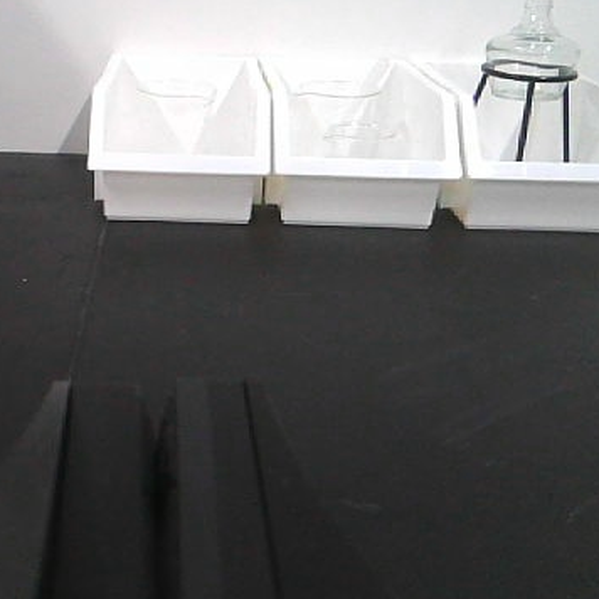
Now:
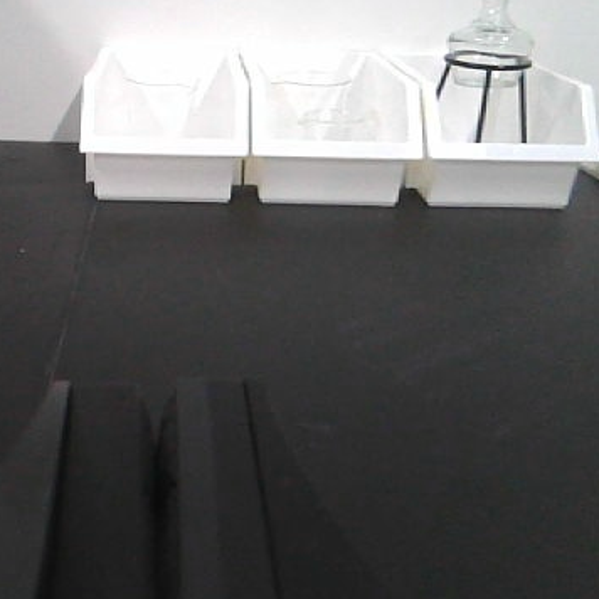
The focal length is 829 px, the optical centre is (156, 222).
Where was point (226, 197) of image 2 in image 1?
[246, 218]
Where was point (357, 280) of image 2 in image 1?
[393, 315]
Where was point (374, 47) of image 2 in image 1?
[402, 56]
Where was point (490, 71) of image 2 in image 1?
[531, 83]
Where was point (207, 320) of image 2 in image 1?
[228, 363]
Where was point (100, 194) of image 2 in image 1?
[109, 213]
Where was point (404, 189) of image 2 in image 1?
[439, 211]
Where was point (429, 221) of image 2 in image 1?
[466, 245]
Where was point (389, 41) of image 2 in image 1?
[419, 48]
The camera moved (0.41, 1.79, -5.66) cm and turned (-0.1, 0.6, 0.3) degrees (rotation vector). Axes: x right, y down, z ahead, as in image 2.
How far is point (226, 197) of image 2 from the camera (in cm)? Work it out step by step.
Same point in image 1: (246, 218)
Lens distortion: small
Corrected for the turn = (246, 218) rotated by (0.1, -0.6, -0.3) degrees = (237, 216)
Shift in y = 216 - 197 = 19 px
Pixels from centre = 216 - 222 = -6 px
Depth = (focal length * move down - pixels from centre * move ahead) / shift = (829 * 1.79 - (-6) * (-5.66)) / 19 = (1483.91 - 33.96) / 19 = 1449.95 / 19 = 76.3 cm
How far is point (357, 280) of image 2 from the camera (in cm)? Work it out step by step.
Same point in image 1: (393, 315)
Lens distortion: small
Corrected for the turn = (393, 315) rotated by (0.1, -0.6, -0.3) degrees = (384, 312)
Shift in y = 312 - 280 = 32 px
Pixels from centre = 312 - 222 = 90 px
Depth = (focal length * move down - pixels from centre * move ahead) / shift = (829 * 1.79 - 90 * (-5.66)) / 32 = (1483.91 - (-509.4)) / 32 = 1993.31 / 32 = 62.3 cm
